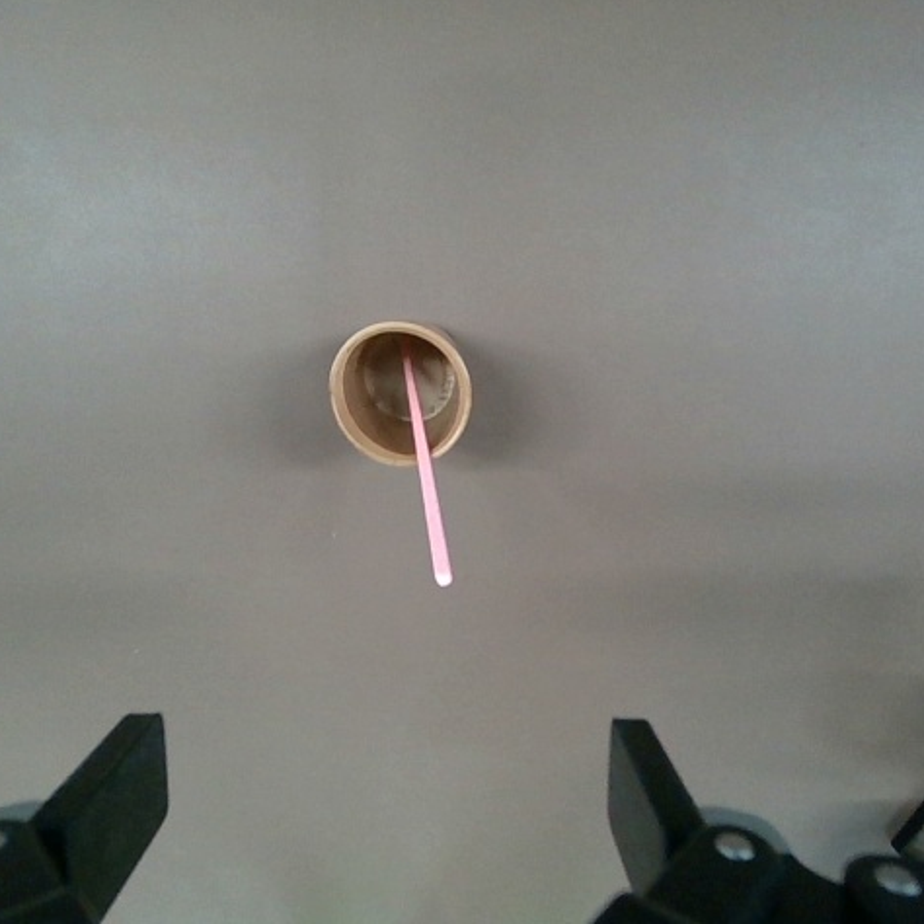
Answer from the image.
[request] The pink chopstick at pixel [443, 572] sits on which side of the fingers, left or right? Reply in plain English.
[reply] Relative to my fingers, the pink chopstick at pixel [443, 572] is on my right.
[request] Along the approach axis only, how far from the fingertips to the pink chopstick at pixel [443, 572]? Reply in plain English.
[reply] The along-axis distance from the fingertips to the pink chopstick at pixel [443, 572] works out to 21.5 cm.
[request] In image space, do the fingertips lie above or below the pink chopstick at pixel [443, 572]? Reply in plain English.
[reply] The fingertips appear below the pink chopstick at pixel [443, 572] in the photo.
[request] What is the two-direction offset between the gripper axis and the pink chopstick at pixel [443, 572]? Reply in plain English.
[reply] To center the pink chopstick at pixel [443, 572] on the tool axis, the gripper moves 1.2 cm to the right and 2.2 cm down.
